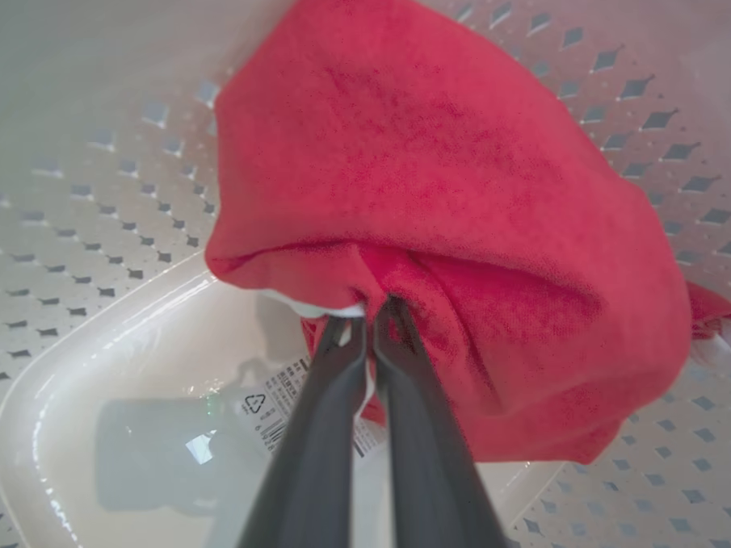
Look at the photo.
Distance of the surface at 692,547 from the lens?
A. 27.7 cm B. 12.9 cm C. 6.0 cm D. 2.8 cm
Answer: B. 12.9 cm
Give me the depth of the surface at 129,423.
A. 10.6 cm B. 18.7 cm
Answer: B. 18.7 cm
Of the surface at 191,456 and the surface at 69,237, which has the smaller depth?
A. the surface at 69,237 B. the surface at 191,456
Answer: A. the surface at 69,237
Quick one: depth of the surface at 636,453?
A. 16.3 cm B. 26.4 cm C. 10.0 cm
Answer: A. 16.3 cm
